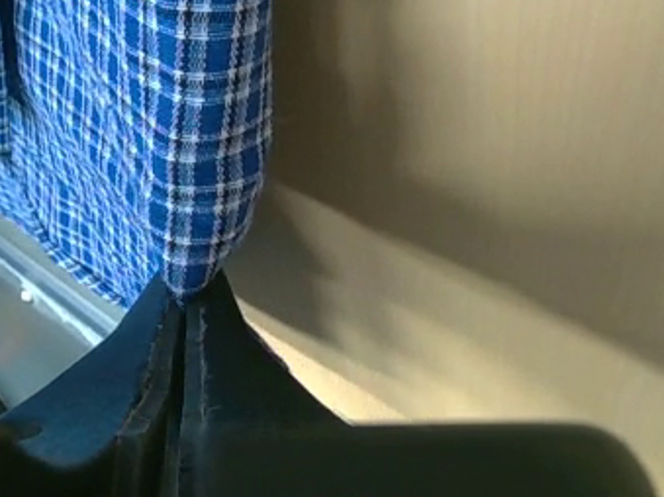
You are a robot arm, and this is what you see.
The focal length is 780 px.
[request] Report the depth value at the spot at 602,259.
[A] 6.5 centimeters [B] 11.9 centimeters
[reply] B
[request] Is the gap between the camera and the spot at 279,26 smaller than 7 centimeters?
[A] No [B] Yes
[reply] A
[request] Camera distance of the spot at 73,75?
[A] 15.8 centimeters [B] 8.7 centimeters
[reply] A
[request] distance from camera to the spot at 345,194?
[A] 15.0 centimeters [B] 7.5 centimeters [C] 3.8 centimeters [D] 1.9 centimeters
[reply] A
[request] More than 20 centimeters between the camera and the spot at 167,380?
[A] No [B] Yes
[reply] A
